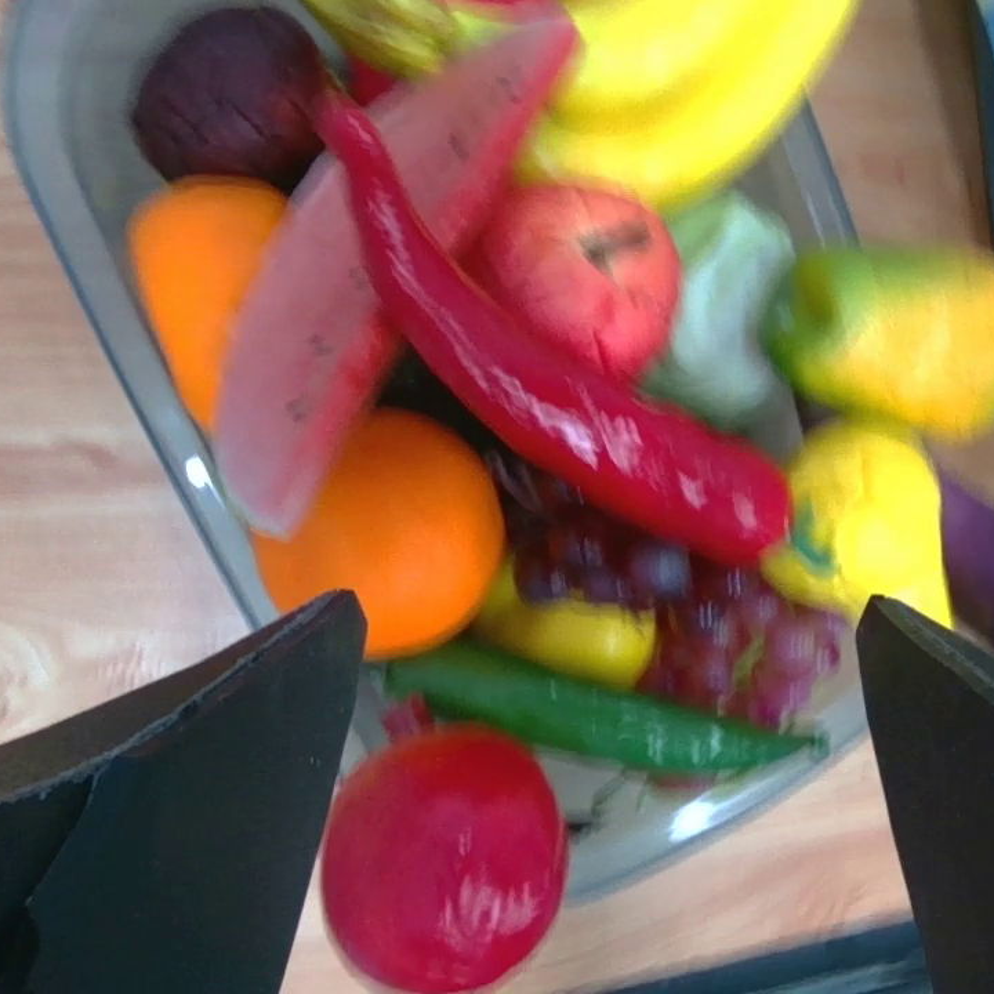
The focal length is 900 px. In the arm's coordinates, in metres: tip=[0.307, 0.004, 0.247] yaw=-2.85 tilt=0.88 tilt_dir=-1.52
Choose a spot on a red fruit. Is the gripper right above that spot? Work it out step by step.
Red fruit: pixel (575, 250)
Going straight down, the gripper lands at: (493, 555)
Error right in the image ≈ 0.015 m
Error up in the image ≈ 0.086 m
Image right, in the arm's axes = (cos(yaw), sin(yaw)) = (cos(-2.85), sin(-2.85)) = (-0.958, -0.287)
Image up, in the arm's axes = (-sin(yaw), cos(yaw)) = (0.287, -0.958)
Move = error right * image right + error up * image up = 0.015 * (-0.958, -0.287) + 0.086 * (0.287, -0.958) = (0.010, -0.087) m
Target = tip + move = (0.307, 0.004) + (0.010, -0.087) = (0.317, -0.083) m
Distance to move = sqrt(0.010^2 + (-0.087)^2) = 0.088 m
Lined up (within 0.02 m)? 0.088 >= 0.02, so no
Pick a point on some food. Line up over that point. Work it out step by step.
Food: pixel (899, 336)
Going straight down, the gripper lands at: (493, 555)
Error right in the image ≈ 0.118 m
Error up in the image ≈ 0.069 m
Image right, in the arm's axes = (cos(yaw), sin(yaw)) = (cos(-2.85), sin(-2.85)) = (-0.958, -0.287)
Image up, in the arm's axes = (-sin(yaw), cos(yaw)) = (0.287, -0.958)
Move = error right * image right + error up * image up = 0.118 * (-0.958, -0.287) + 0.069 * (0.287, -0.958) = (-0.093, -0.100) m
Target = tip + move = (0.307, 0.004) + (-0.093, -0.100) = (0.214, -0.096) m
Distance to move = sqrt((-0.093)^2 + (-0.100)^2) = 0.137 m
Lined up before the move (within 0.02 m)? 0.137 >= 0.02, so no
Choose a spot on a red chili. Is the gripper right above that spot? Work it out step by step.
Red chili: pixel (666, 474)
Going straight down, the gripper lands at: (493, 555)
Error right in the image ≈ 0.037 m
Error up in the image ≈ 0.025 m
Image right, in the arm's axes = (cos(yaw), sin(yaw)) = (cos(-2.85), sin(-2.85)) = (-0.958, -0.287)
Image up, in the arm's axes = (-sin(yaw), cos(yaw)) = (0.287, -0.958)
Move = error right * image right + error up * image up = 0.037 * (-0.958, -0.287) + 0.025 * (0.287, -0.958) = (-0.028, -0.035) m
Target = tip + move = (0.307, 0.004) + (-0.028, -0.035) = (0.279, -0.031) m
Distance to move = sqrt((-0.028)^2 + (-0.035)^2) = 0.045 m
Lined up (within 0.02 m)? 0.045 >= 0.02, so no
